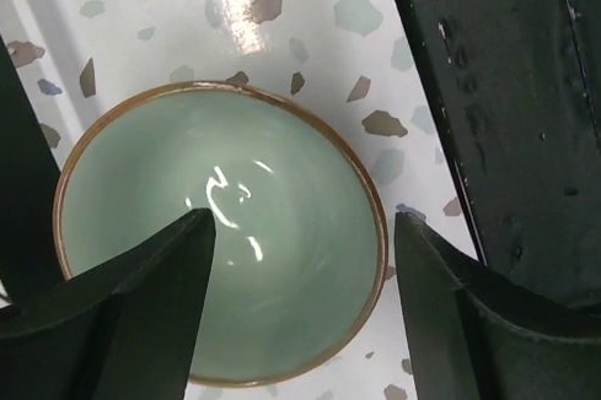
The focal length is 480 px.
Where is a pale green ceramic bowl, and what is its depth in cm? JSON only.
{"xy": [236, 150], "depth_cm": 19.7}
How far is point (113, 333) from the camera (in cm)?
7.7
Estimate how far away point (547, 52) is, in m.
0.20
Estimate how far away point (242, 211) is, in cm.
20.6
